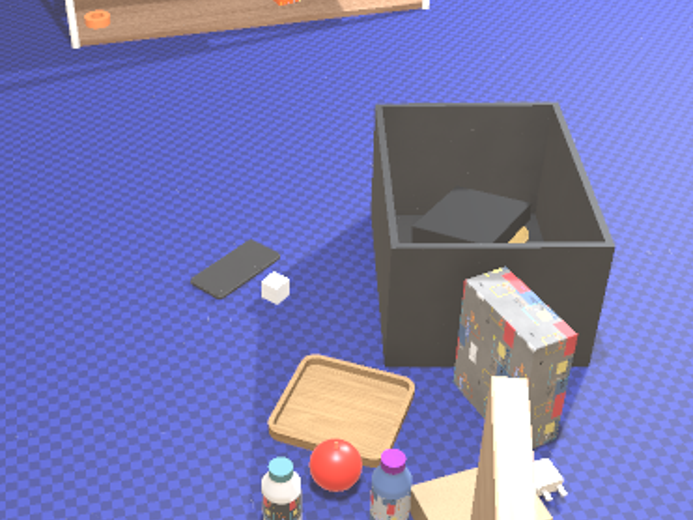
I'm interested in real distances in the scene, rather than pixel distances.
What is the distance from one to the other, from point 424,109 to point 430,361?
43.9cm

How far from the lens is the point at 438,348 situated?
4.985 ft

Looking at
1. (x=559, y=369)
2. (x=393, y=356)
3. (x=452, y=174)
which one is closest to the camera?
(x=559, y=369)

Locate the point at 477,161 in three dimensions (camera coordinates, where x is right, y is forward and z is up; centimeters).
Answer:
(22.2, 178.7, 16.7)

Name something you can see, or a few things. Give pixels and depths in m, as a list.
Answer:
- bottle (281, 496): 1.250 m
- tray (342, 406): 1.468 m
- phone (234, 270): 1.705 m

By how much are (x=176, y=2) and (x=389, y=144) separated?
1024 millimetres

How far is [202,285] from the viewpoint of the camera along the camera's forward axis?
5.485 feet

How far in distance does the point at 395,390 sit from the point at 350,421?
0.092m

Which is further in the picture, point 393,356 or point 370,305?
point 370,305

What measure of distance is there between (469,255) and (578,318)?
0.653ft

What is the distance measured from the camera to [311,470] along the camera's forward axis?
1.334m

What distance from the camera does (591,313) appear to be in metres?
1.487

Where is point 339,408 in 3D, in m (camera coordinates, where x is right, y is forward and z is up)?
(-0.011, 1.465, -0.210)

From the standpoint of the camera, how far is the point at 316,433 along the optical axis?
1427 mm

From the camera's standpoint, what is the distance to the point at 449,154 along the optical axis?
5.825 feet

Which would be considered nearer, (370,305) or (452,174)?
(370,305)

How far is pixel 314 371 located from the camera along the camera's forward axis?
1.525 meters

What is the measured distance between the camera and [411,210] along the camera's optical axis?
6.046ft
